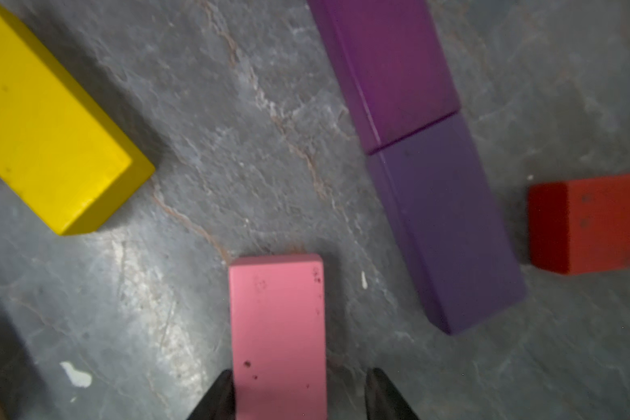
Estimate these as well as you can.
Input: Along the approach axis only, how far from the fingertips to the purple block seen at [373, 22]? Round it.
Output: Looks like 3 centimeters.
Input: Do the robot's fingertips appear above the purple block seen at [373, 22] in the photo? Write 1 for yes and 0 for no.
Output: 0.
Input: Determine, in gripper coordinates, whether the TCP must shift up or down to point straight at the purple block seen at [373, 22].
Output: Move up.
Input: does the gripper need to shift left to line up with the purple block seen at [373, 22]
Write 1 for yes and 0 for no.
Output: 0
